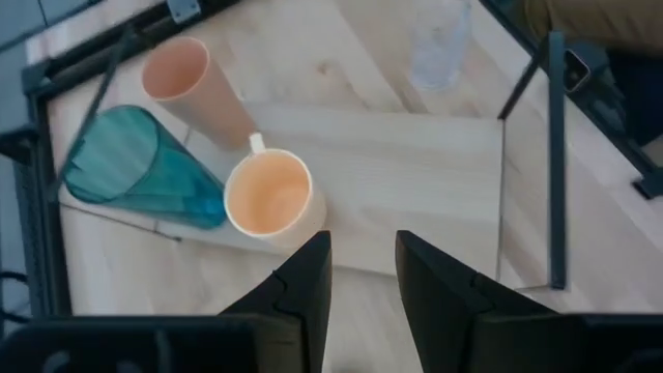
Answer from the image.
how far forward must the claw go to be level with the orange cup seen at (188, 102)
Answer in millimeters.
240 mm
Does the orange cup seen at (188, 102) lie left or right of the jaws?
left
Tell me the sideways offset of the tall teal translucent tumbler relative to the end effector. Answer in millimeters.
193 mm left
